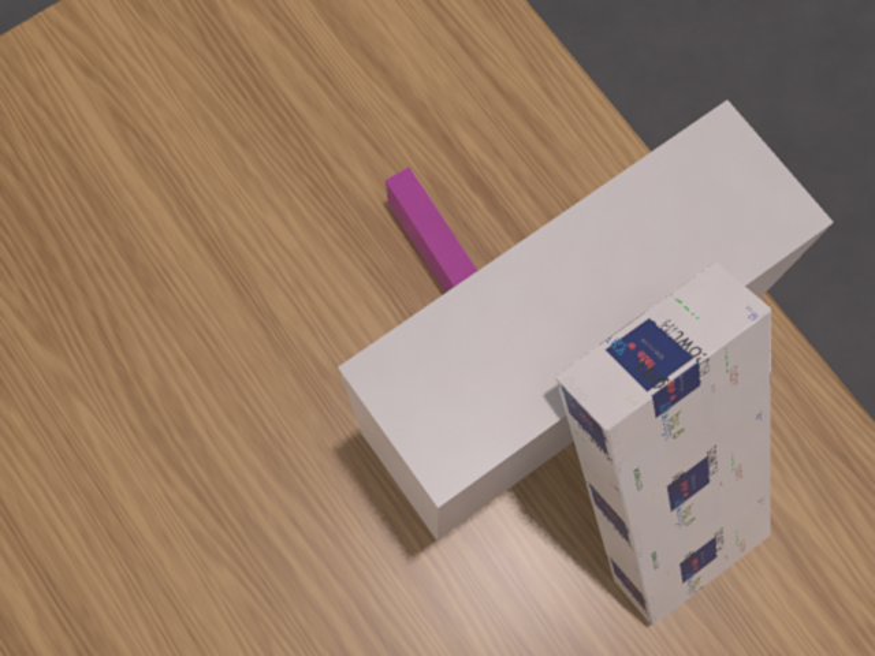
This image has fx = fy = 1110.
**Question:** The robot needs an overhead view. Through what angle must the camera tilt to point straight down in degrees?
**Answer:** approx. 15°

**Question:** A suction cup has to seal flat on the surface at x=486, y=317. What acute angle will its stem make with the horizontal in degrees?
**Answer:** approx. 90°

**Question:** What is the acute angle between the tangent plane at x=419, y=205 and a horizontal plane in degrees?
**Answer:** approx. 0°

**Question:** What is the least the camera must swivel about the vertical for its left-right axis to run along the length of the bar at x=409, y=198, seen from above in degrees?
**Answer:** approx. 58°

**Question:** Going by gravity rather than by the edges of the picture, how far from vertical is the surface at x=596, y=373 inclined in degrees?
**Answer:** approx. 66°

